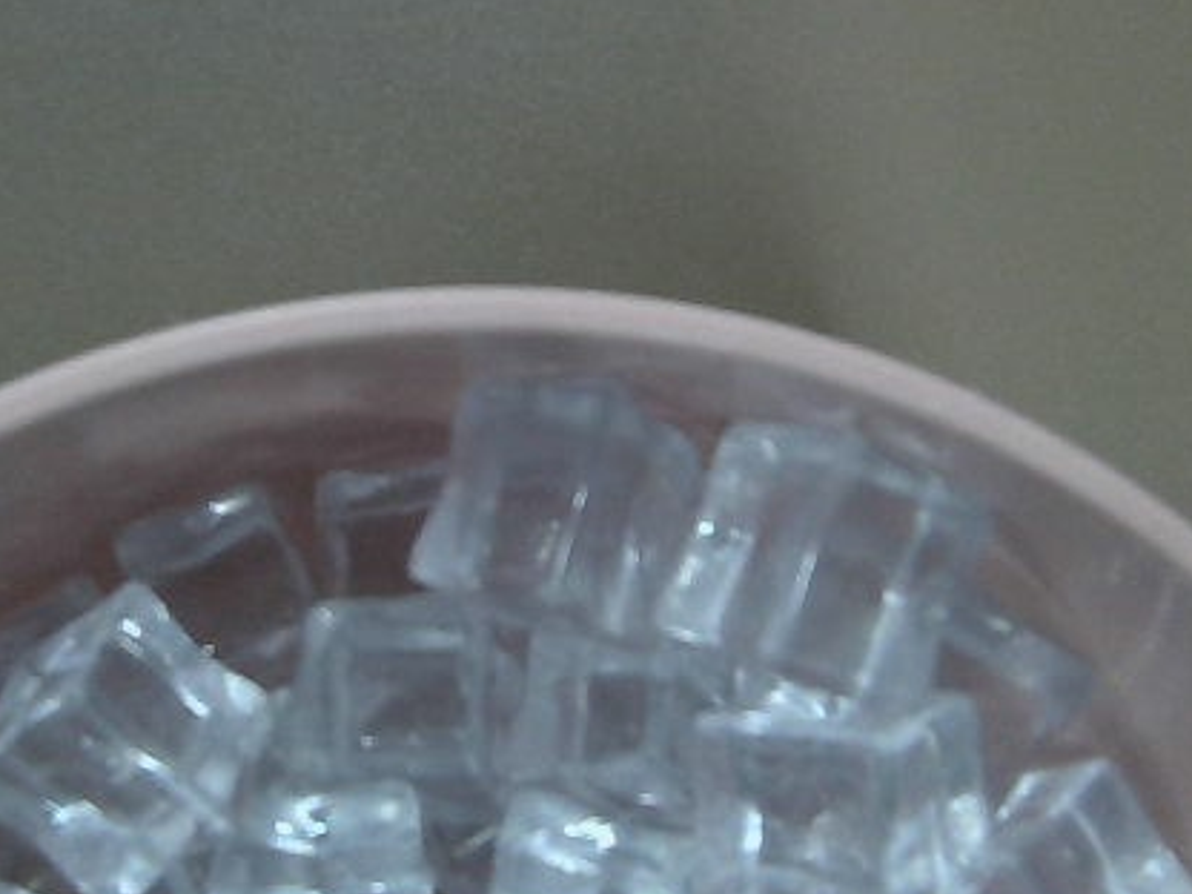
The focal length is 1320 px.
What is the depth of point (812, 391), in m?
0.134
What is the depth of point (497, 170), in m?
0.212
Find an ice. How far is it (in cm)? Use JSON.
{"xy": [116, 743], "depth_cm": 15.6}
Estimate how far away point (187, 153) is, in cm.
20.8
